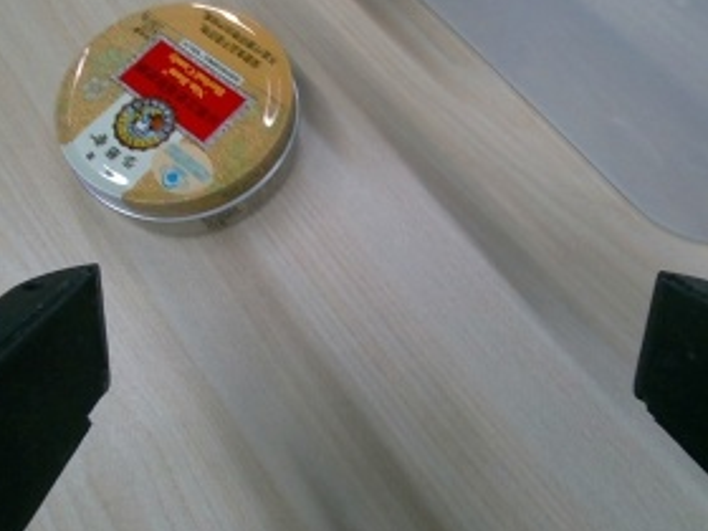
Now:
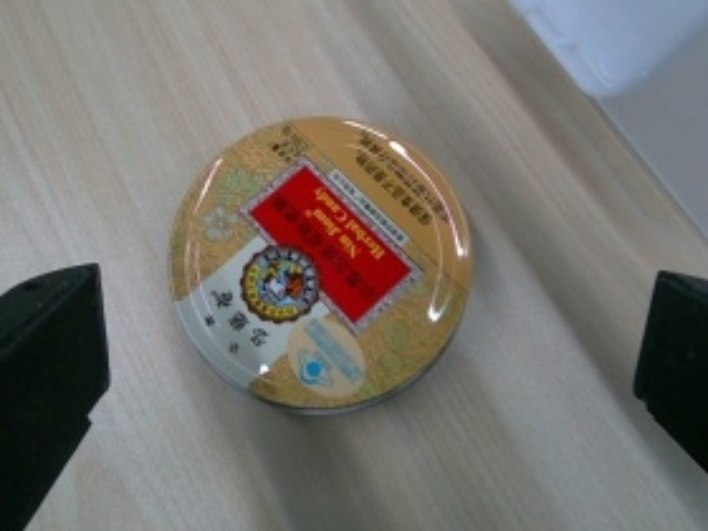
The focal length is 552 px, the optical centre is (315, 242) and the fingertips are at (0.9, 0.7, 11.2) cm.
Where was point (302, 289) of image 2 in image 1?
[161, 124]
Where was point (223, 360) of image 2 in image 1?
[101, 180]
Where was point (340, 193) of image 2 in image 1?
[188, 55]
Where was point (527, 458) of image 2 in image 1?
[366, 248]
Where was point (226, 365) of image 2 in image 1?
[104, 184]
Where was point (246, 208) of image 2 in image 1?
[116, 75]
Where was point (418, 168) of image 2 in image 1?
[249, 29]
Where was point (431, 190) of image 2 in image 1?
[260, 44]
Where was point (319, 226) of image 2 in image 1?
[174, 80]
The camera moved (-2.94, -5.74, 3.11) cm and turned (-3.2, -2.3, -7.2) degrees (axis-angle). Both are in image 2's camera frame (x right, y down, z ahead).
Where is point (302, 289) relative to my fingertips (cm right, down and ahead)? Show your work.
Match in image 1: (161, 124)
Lens distortion: small
With the camera's turn undone = (161, 124) rotated by (3.2, 2.3, 7.2) degrees = (200, 76)
Shift in y = 76 − 289 = -213 px
Pixels from centre = 76 − 242 = -166 px
Depth = (focal length × move down − pixels from centre × move ahead) ÷ shift = (552 × (-5.74) − (-166) × 3.11) ÷ (-213) = (-3168.48 − (-516.26)) ÷ (-213) = -2652.22 ÷ (-213) = 12.5 cm
Right of the camera = (x − centre x) × depth ÷ focal length = (302 − 315) × 12.5 ÷ 552 = -0.3 cm
Down from the camera = (y − centre y) × depth ÷ focal length = (289 − 242) × 12.5 ÷ 552 = 1.1 cm
Offset = (right, down, depth) − fingertips = (-0.3, 1.1, 12.5) − (0.9, 0.7, 11.2) = (-1.2, 0.4, 1.3) cm
Between the fingers? maybe
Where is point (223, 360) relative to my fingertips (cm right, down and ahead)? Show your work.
Match in image 1: (101, 180)
Lens distortion: small
With the camera's turn undone = (101, 180) rotated by (3.2, 2.3, 7.2) degrees = (136, 125)
Shift in y = 125 − 360 = -235 px
Pixels from centre = 125 − 242 = -117 px
Depth = (focal length × move down − pixels from centre × move ahead) ÷ shift = (552 × (-5.74) − (-117) × 3.11) ÷ (-235) = (-3168.48 − (-363.87)) ÷ (-235) = -2804.61 ÷ (-235) = 11.9 cm
Right of the camera = (x − centre x) × depth ÷ focal length = (223 − 315) × 11.9 ÷ 552 = -2.0 cm
Down from the camera = (y − centre y) × depth ÷ focal length = (360 − 242) × 11.9 ÷ 552 = 2.5 cm
Offset = (right, down, depth) − fingertips = (-2.0, 2.5, 11.9) − (0.9, 0.7, 11.2) = (-2.9, 1.8, 0.7) cm
Between the fingers? no
